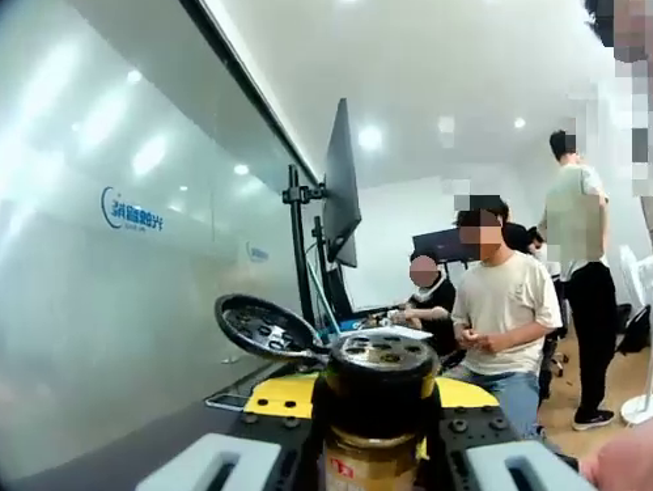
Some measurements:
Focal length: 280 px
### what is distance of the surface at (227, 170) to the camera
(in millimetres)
1174 mm

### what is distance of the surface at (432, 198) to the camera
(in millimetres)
2923 mm

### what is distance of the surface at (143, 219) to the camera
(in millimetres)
651 mm

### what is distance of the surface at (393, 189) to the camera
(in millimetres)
3052 mm

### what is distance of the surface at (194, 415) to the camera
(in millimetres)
567 mm

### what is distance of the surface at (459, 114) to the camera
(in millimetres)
1937 mm

